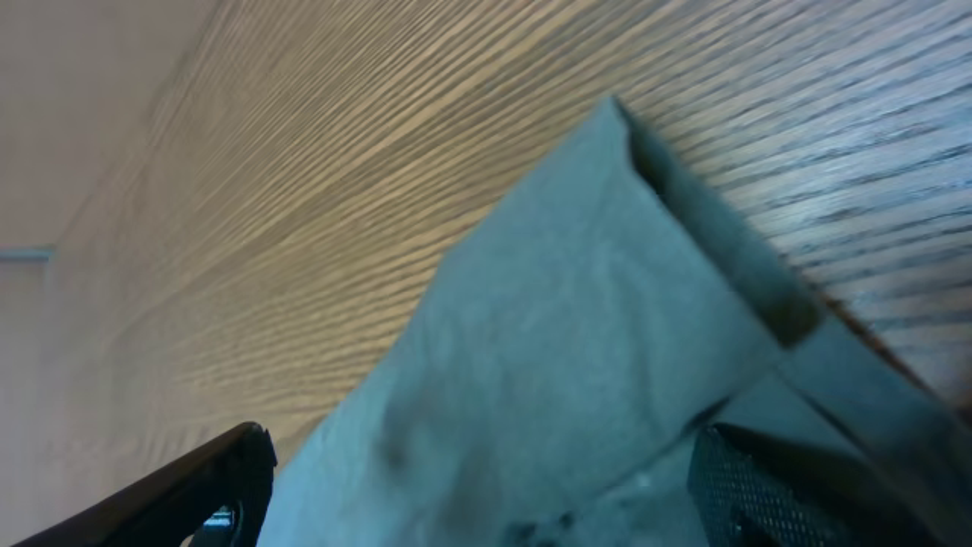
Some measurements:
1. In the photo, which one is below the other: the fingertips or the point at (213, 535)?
the point at (213, 535)
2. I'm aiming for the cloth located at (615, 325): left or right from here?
right
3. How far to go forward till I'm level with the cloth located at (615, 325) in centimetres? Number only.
2.3
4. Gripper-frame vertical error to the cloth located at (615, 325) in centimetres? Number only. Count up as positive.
+1.4
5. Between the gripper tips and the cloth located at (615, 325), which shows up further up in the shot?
the cloth located at (615, 325)
